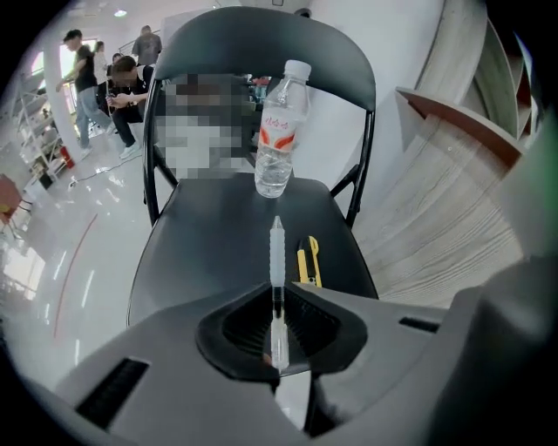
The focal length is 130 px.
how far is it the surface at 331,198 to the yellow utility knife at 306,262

0.201 m

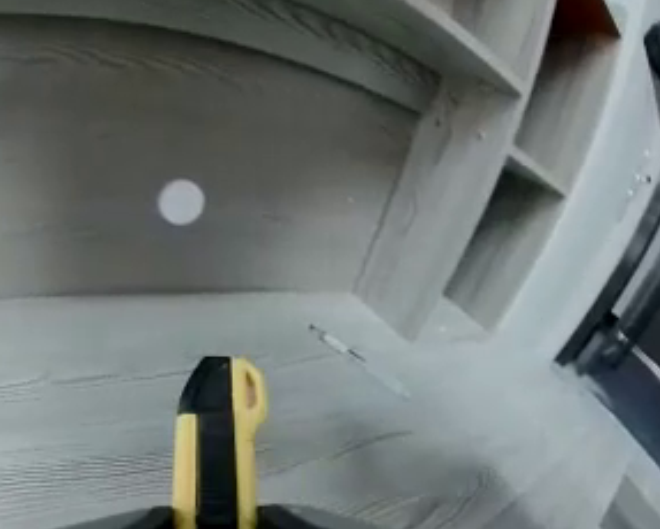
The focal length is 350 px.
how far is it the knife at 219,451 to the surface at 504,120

0.443 m

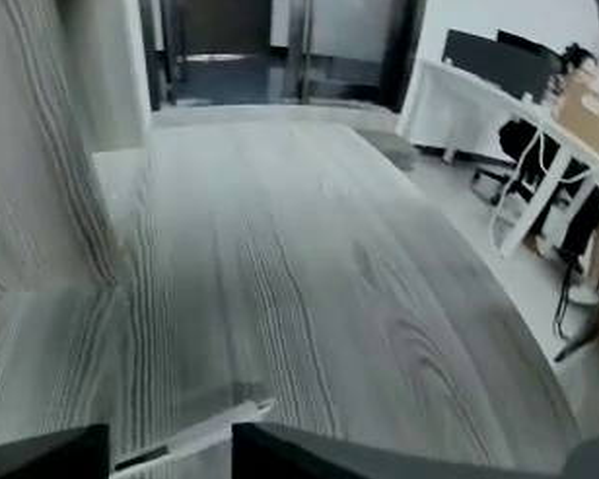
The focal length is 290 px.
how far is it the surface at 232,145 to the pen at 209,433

0.343 m

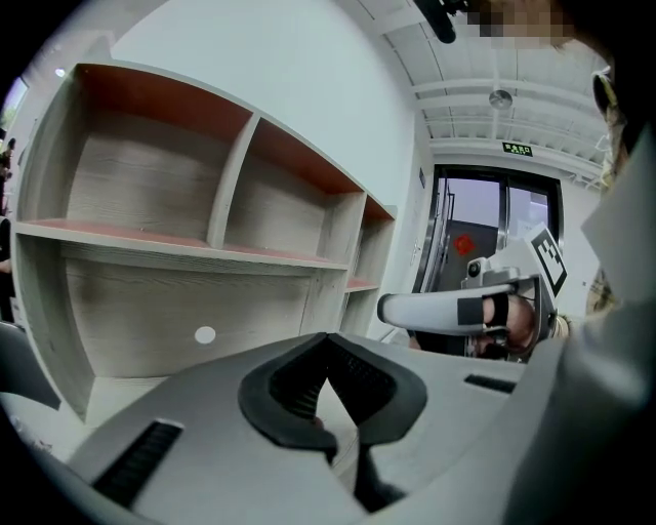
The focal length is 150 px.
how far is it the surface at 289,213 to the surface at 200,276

0.254 m

